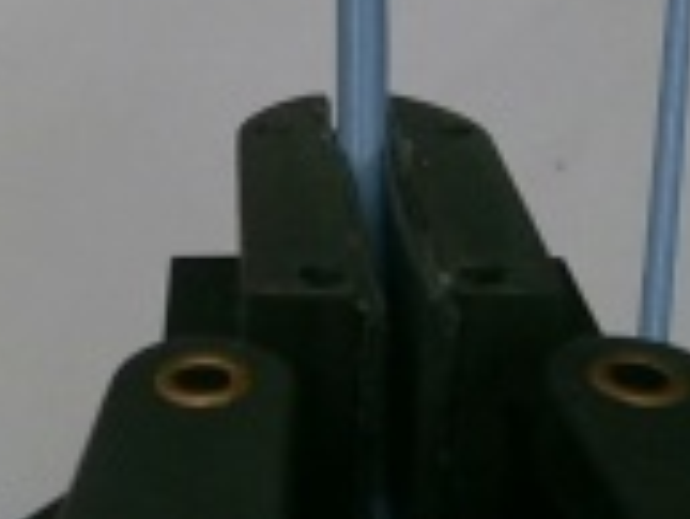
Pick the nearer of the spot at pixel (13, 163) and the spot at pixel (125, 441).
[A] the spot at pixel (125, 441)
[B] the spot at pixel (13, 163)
A
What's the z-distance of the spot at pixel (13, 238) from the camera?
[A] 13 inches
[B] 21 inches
A
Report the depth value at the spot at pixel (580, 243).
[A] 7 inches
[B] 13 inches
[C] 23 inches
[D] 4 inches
B
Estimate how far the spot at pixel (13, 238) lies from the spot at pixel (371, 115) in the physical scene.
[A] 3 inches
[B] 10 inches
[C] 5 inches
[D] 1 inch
B
